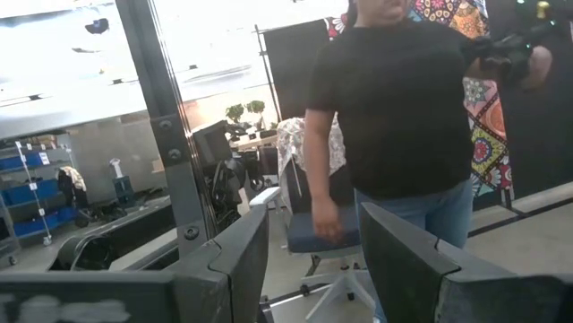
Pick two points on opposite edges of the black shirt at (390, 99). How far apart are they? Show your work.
Actual size ≈ 52.1 cm
Edges: (389, 28), (392, 197)
Size in pixels = √((392 - 389)² + (197 - 28)²) = 169 px
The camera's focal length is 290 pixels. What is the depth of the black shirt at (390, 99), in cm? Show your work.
Distance from the camera = focal length × actual size / size in pixels = 290 × 52.1 / 169 = 89.4 cm
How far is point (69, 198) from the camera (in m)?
5.05
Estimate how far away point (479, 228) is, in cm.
214.5
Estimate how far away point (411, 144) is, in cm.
87.5
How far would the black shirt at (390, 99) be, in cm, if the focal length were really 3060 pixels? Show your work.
Distance from the camera = focal length × actual size / size in pixels = 3060 × 52.1 / 169 = 943.3 cm
